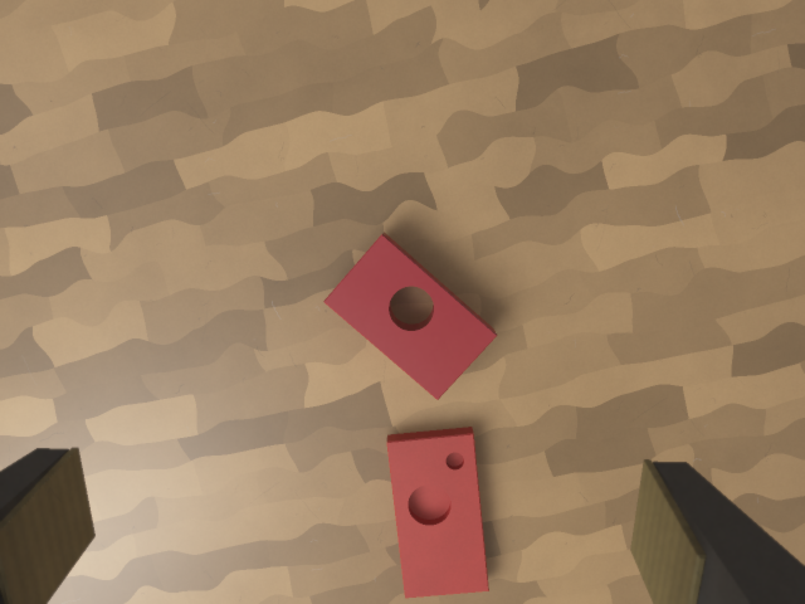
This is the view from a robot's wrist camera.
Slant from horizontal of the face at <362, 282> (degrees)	0 deg
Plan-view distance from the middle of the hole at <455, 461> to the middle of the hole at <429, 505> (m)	0.023 m
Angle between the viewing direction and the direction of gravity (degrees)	8 deg
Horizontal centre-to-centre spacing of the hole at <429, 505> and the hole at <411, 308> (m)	0.087 m
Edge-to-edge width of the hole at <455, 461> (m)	0.008 m
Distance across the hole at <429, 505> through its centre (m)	0.019 m
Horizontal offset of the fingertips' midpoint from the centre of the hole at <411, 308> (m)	0.008 m
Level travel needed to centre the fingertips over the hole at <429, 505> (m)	0.082 m
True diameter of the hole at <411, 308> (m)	0.018 m
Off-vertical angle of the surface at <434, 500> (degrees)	90 deg
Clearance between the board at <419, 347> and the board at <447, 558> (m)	0.018 m
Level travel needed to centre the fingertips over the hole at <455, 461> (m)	0.066 m
